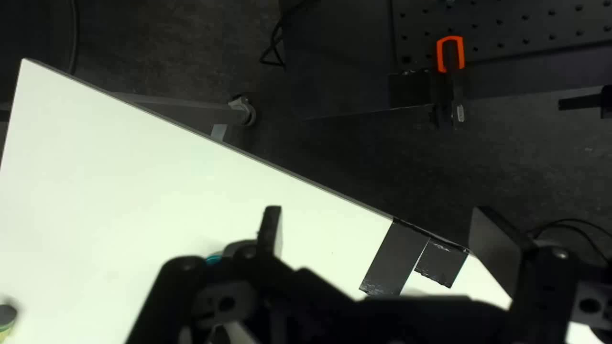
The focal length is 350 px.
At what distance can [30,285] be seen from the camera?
2.012 ft

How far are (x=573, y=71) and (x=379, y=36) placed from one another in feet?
0.720

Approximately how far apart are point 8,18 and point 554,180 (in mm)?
1750

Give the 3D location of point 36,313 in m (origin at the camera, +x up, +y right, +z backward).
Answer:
(-0.246, -0.479, -0.619)

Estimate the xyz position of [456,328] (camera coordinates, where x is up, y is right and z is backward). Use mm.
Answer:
(-38, 36, -85)

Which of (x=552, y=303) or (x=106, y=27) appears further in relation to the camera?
(x=106, y=27)

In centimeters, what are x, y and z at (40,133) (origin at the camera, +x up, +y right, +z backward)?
(6.5, -43.3, -56.9)

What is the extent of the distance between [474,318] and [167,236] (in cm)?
52.1

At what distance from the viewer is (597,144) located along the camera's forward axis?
109.9 centimetres

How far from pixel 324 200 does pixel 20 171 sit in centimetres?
51.7

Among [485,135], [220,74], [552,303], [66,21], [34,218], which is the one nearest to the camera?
[552,303]

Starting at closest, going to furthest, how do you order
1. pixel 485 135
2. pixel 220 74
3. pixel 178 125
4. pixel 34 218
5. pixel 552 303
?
pixel 552 303
pixel 178 125
pixel 34 218
pixel 485 135
pixel 220 74

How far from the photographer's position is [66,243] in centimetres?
58.4

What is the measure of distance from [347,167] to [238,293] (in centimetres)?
121.6

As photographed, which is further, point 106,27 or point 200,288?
point 106,27

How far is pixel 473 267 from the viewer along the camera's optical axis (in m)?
0.445

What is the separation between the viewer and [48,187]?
57.8 cm

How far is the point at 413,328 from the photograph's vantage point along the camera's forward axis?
83mm

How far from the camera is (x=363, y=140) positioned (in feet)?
4.230

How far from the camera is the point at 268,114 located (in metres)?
1.377

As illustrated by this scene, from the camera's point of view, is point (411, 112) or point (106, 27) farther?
point (106, 27)

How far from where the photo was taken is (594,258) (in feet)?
3.783

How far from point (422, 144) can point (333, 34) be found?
0.879 meters
